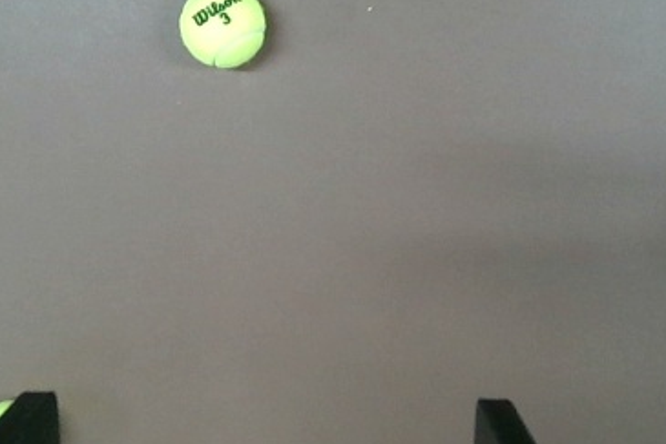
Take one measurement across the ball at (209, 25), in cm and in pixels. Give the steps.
Actual span ≈ 6.9 cm
Endpoints: (179, 25), (265, 25)
Span in pixels = 265 − 179 = 86 px
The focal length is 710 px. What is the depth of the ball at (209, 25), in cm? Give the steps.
Distance = focal length × actual span / span in pixels = 710 × 6.9 / 86 = 57.0 cm
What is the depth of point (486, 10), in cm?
60.7
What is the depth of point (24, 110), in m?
0.63
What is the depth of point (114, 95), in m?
0.62
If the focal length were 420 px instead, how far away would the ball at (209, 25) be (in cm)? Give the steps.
Distance = focal length × actual span / span in pixels = 420 × 6.9 / 86 = 33.7 cm
